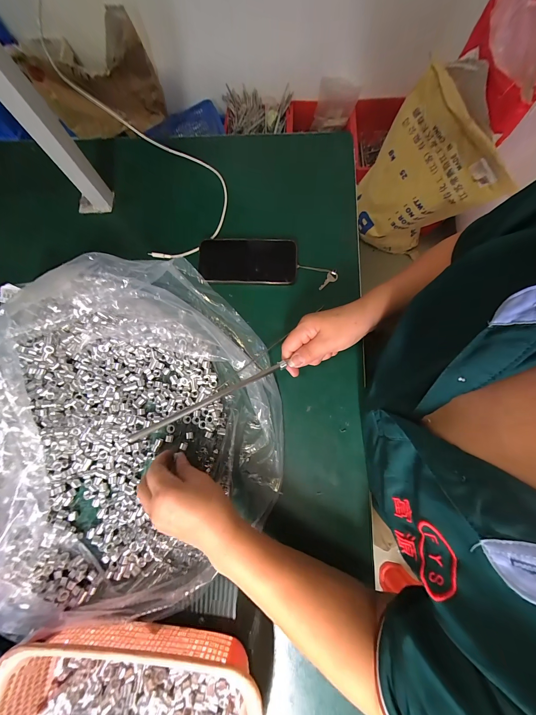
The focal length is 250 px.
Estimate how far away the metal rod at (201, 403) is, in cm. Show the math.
Edges: (128, 441), (285, 362)
Actual span across the view ≈ 21.2 cm
Apparent span = √((285 - 128)² + (441 - 362)²) = 176 px
Distance from the camera = focal length · actual span / apparent span = 250 · 21.2 / 176 = 30.1 cm
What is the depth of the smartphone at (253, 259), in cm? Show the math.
Edges: (199, 261), (297, 262)
Actual span across the view ≈ 16.1 cm
Apparent span = √((297 - 199)² + (262 - 261)²) = 98 px
Distance from the camera = focal length · actual span / apparent span = 250 · 16.1 / 98 = 41.1 cm
